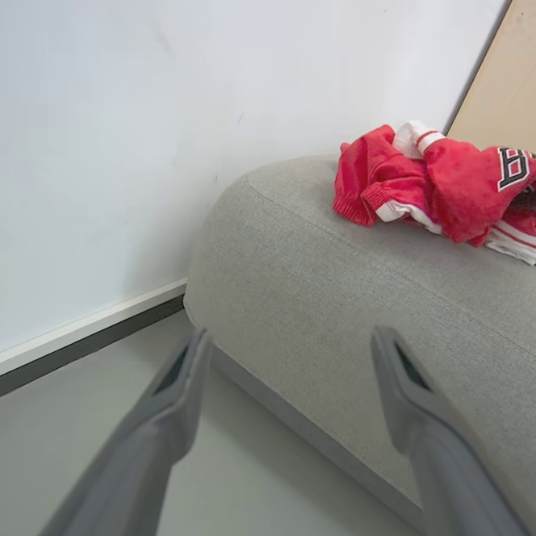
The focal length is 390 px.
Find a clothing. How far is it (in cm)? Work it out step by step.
Position in the image: (441, 185)
Opposite edges: (442, 235), (462, 141)
Size in the image = sqrt((462 - 442)^2 + (235 - 141)^2) = 96 px
Actual size: about 9.4 cm
Depth = focal length * actual size / size in the image = 390 * 9.4 / 96 = 38.2 cm
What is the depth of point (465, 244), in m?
0.44
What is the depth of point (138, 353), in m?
0.64
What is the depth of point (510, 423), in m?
0.36
